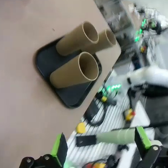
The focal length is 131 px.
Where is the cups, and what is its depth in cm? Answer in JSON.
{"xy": [75, 70], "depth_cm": 34.5}
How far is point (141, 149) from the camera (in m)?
0.101
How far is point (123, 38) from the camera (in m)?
2.240
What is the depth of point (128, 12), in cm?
183.5
